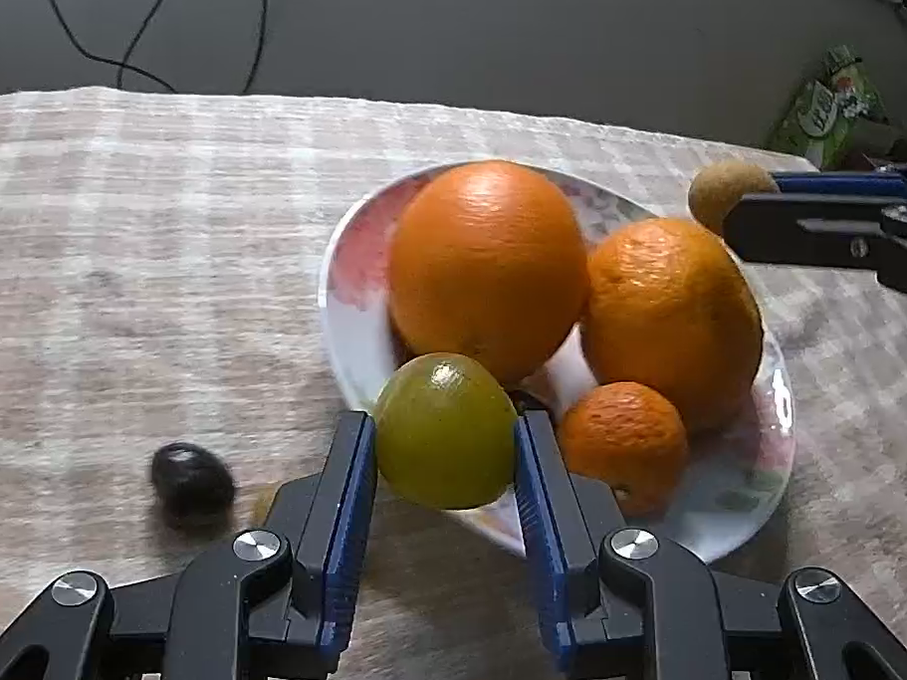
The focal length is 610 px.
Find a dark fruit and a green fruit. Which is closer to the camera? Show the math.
Dark fruit: at (192, 479), depth ≈ 14.3 cm
Green fruit: at (446, 430), depth ≈ 11.0 cm
Depths: 11.0 < 14.3
Closer to the camera: green fruit
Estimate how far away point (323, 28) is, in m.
0.56
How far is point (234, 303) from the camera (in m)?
0.21
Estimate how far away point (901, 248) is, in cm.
10.9
